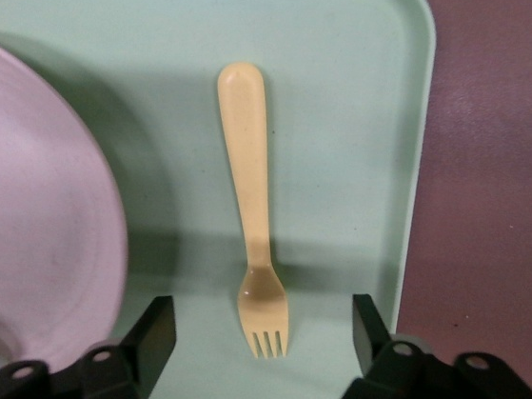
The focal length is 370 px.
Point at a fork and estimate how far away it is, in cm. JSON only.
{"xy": [261, 299], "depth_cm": 18.6}
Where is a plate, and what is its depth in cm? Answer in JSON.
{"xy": [53, 246], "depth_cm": 19.1}
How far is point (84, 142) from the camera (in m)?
0.176
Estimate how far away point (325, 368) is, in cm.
20.3
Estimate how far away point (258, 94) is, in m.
0.170
